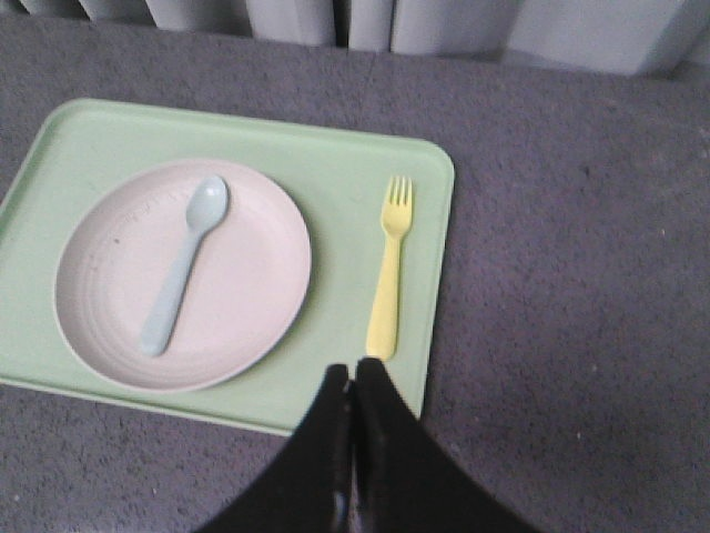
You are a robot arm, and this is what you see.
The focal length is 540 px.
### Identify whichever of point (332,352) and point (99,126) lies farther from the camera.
point (99,126)

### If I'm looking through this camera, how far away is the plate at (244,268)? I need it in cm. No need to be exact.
44

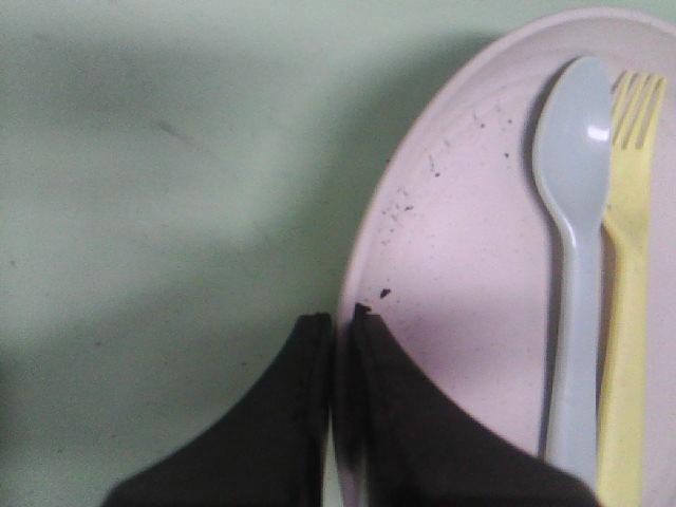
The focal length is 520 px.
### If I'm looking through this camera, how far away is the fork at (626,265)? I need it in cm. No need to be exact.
20

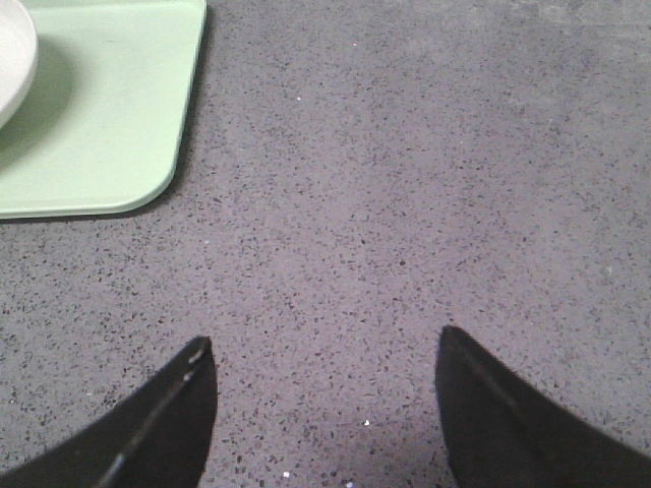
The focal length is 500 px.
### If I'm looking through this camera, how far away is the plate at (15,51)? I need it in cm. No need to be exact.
41

